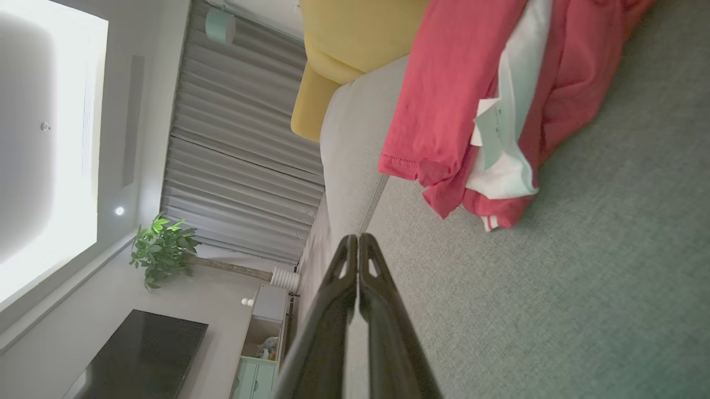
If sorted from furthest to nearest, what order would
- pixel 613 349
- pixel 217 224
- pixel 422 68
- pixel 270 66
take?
1. pixel 217 224
2. pixel 270 66
3. pixel 422 68
4. pixel 613 349

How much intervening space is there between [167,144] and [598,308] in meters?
4.092

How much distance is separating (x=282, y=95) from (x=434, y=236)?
3.543 metres

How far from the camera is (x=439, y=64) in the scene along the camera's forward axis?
18.8 cm

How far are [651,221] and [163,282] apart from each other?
3757mm

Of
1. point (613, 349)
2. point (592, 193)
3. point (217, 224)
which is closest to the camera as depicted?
point (613, 349)

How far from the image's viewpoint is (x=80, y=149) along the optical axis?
2.387 metres

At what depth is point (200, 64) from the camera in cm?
304.5

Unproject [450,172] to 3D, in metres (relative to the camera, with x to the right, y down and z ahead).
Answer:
(0.061, -0.032, 0.175)

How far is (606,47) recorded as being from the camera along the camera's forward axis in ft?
0.376

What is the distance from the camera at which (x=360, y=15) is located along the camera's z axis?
622mm

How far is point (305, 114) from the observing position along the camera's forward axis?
262.4 cm

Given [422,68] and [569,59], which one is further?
[422,68]

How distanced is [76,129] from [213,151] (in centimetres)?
130.8

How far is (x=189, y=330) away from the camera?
255.9cm

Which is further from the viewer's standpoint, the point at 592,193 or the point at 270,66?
the point at 270,66

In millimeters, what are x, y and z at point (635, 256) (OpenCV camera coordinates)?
(113, 14, 106)

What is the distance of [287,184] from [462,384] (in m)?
3.720

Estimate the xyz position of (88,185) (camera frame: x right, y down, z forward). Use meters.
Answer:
(-2.597, -0.354, 2.579)

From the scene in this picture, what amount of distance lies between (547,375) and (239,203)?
13.049 ft

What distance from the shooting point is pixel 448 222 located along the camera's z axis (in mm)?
218

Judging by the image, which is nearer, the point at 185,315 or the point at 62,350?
the point at 62,350

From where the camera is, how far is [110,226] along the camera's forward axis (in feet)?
10.312
